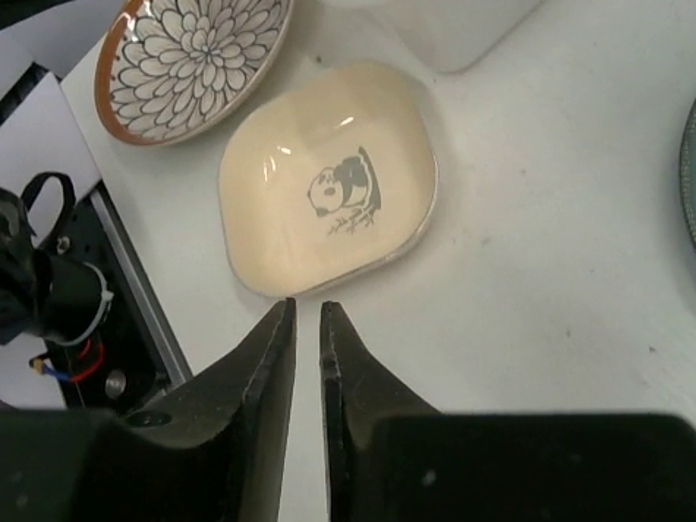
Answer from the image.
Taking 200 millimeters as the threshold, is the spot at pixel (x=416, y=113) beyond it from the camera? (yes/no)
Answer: Yes
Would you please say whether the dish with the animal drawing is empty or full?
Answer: It is empty.
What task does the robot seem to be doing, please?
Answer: Possibly reaching to pick up a dish.
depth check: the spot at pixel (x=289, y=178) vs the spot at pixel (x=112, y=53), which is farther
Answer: spot at pixel (x=112, y=53)
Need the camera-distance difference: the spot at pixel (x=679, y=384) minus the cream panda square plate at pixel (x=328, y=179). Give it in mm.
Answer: -123
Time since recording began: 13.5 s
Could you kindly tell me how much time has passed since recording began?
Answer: 13.5 s
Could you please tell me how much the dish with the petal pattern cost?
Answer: Sorry, the photo can't show its price.
